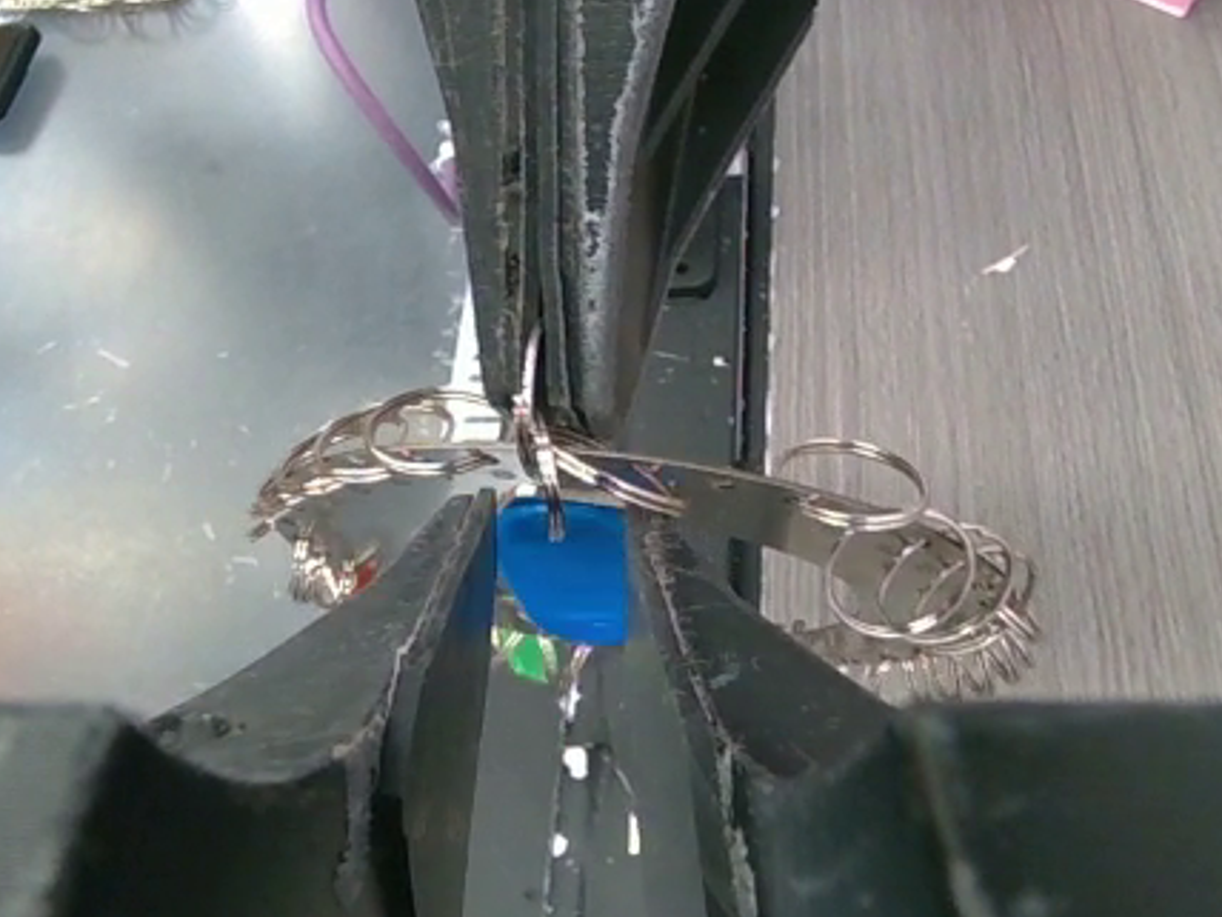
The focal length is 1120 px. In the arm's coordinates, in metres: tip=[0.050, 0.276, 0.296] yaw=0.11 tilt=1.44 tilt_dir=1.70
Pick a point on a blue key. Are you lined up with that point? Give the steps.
Blue key: at (566, 581)
Spot straight below the gripper: (555, 530)
Error right in the image ~ 0.000 m
Error up in the image ~ -0.003 m
Image right, in the arm's axes = (cos(yaw), sin(yaw)) = (cos(0.11), sin(0.11)) = (0.994, 0.110)
Image up, in the arm's axes = (-sin(yaw), cos(yaw)) = (-0.110, 0.994)
Move = error right * image right + error up * image up = 0.000 * (0.994, 0.110) + (-0.003) * (-0.110, 0.994) = (0.000, -0.003) m
New position = tip + move = (0.050, 0.276) + (0.000, -0.003) = (0.050, 0.273) m
Distance to move = sqrt(0.000**2 + (-0.003)**2) = 0.003 m
Lined up (within 0.02 m)? 0.003 < 0.02, so yes
